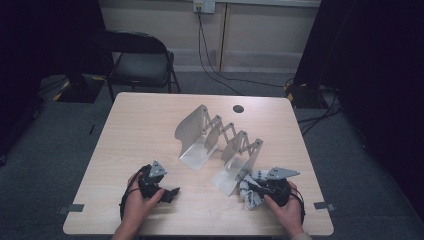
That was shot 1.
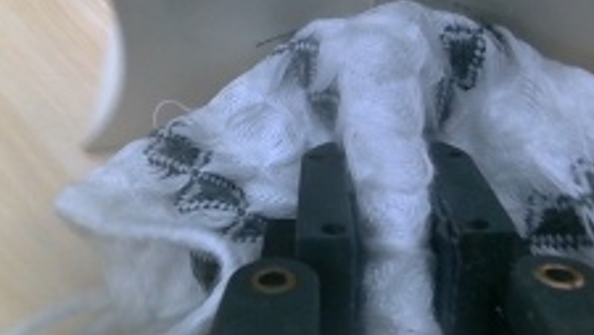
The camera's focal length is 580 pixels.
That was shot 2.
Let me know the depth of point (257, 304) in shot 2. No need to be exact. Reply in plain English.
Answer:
From where the picture was taken, point (257, 304) in shot 2 is about 0.07 m away.
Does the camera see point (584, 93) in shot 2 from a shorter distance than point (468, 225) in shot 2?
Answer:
No
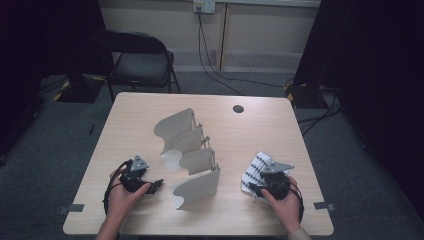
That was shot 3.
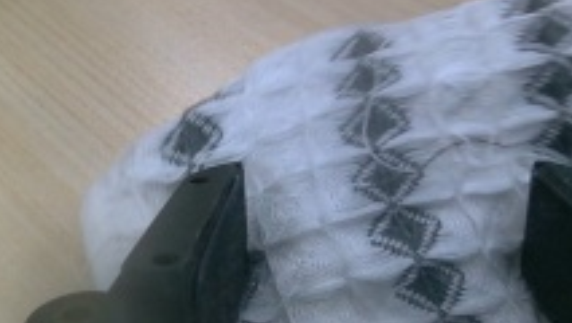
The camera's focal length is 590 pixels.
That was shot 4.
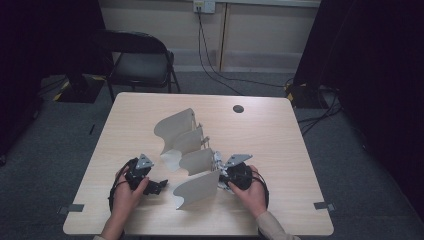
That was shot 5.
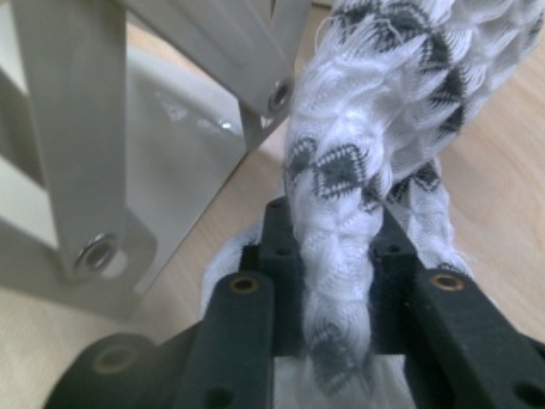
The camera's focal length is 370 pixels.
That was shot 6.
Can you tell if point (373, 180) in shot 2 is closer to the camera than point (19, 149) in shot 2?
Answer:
Yes
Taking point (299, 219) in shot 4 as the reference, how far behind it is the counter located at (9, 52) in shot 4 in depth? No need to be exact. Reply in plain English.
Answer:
The counter located at (9, 52) in shot 4 sits deeper in the scene than point (299, 219) in shot 4, by 0.05 m.
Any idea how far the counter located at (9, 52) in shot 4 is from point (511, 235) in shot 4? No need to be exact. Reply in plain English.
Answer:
The vector from the counter located at (9, 52) in shot 4 to point (511, 235) in shot 4 has a length of 0.12 m.
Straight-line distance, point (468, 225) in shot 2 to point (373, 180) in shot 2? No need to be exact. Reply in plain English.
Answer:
The estimated distance from point (373, 180) in shot 2 to point (468, 225) in shot 2 is 0.02 m.
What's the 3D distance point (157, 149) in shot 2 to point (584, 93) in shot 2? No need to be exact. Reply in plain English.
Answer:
From point (157, 149) in shot 2 to point (584, 93) in shot 2 it is 0.08 m.
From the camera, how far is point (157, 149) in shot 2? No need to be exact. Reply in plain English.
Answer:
The depth of point (157, 149) in shot 2 is 0.11 m.
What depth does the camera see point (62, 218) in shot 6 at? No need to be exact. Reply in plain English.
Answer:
From the lens, point (62, 218) in shot 6 is about 0.06 m away.
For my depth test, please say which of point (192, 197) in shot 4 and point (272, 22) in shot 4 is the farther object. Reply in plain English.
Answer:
Seen from the camera, of point (192, 197) in shot 4 and point (272, 22) in shot 4 the further one is point (272, 22) in shot 4.
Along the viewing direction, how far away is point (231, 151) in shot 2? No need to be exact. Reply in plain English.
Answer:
As far as I can tell, point (231, 151) in shot 2 is 0.11 m from the camera.
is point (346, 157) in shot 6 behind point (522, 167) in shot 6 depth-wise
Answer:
No
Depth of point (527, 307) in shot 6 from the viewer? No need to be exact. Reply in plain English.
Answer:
Point (527, 307) in shot 6 lies at roughly 0.11 m from the camera.
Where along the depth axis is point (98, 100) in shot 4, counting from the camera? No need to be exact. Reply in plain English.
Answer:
Measured from the camera, point (98, 100) in shot 4 is 0.13 m away.
